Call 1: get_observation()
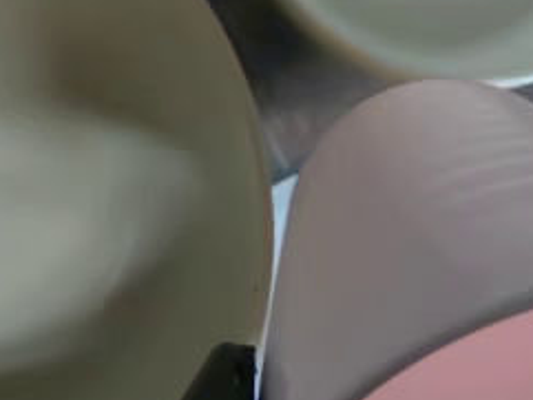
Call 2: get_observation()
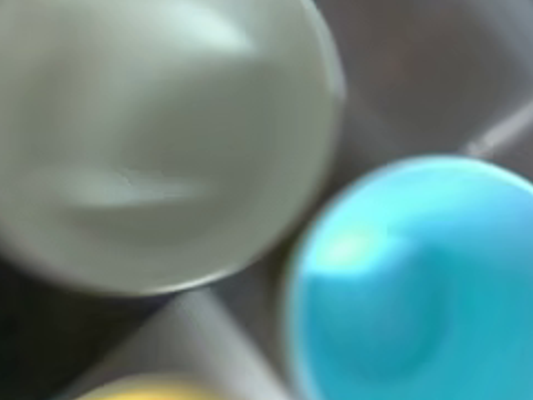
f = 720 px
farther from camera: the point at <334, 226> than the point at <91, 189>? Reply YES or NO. NO
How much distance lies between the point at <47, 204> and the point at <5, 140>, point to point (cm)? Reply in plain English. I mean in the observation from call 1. Measured in 3D, the distance from the point at <47, 204> to the point at <5, 140> is 2.3 centimetres.
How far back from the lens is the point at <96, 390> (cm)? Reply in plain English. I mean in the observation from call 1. Seen from the camera, the point at <96, 390> lies at a depth of 19.5 centimetres.
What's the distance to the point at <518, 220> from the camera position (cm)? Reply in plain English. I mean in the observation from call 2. Seen from the camera, the point at <518, 220> lies at a depth of 17.7 centimetres.
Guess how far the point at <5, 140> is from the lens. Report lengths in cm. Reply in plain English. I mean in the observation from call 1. The image puts the point at <5, 140> at a depth of 20.9 centimetres.
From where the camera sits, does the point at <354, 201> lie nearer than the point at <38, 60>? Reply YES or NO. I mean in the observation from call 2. YES
